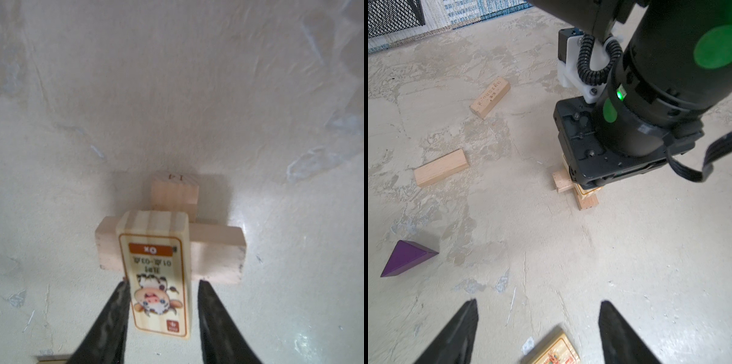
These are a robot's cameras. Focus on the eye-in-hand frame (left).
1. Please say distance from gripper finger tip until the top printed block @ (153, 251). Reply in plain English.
Measured at the fingertips, my distance to the top printed block @ (153, 251) is 2.5 cm.
